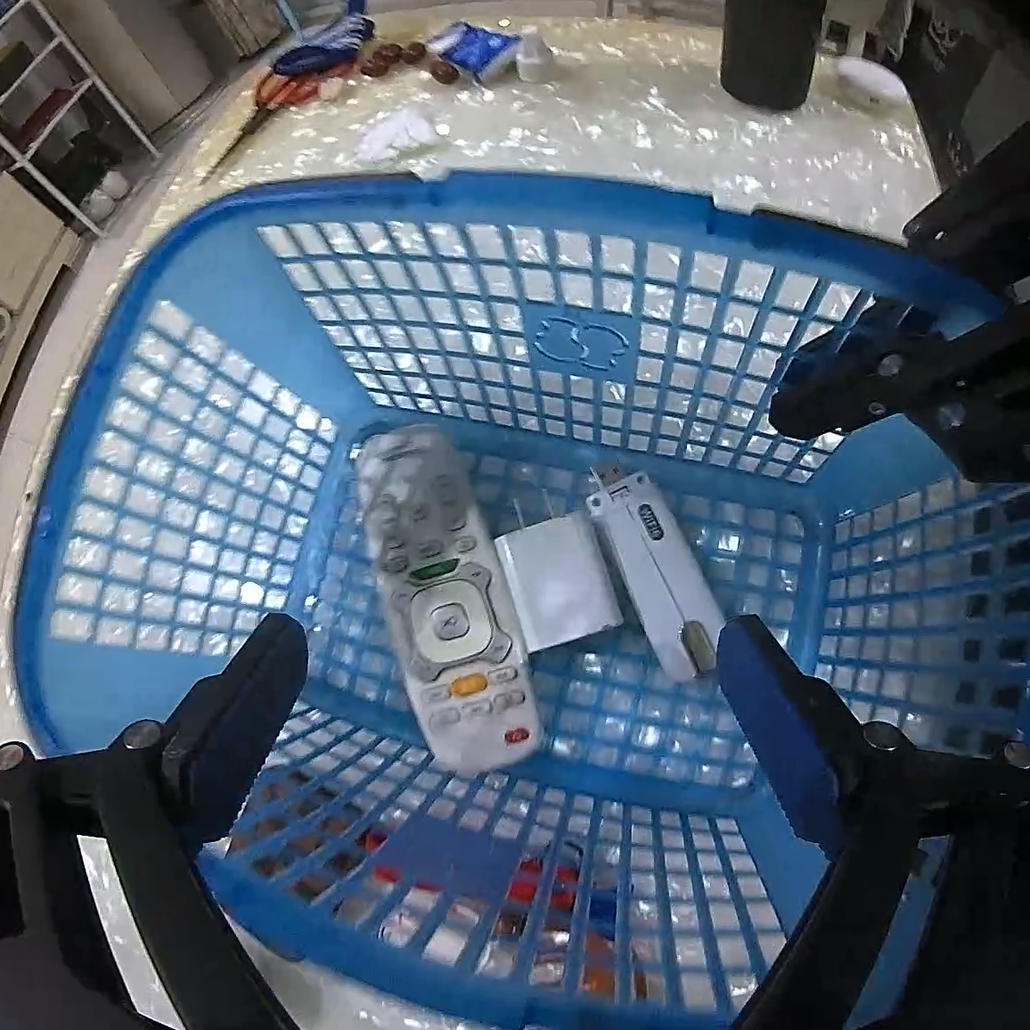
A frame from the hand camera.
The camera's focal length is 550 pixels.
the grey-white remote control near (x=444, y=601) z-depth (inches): 7.6
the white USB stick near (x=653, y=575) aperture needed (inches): 1.1
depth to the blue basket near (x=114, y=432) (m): 0.136
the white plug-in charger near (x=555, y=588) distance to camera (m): 0.193
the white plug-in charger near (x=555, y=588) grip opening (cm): 3.6
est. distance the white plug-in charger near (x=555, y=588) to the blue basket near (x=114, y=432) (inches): 6.3
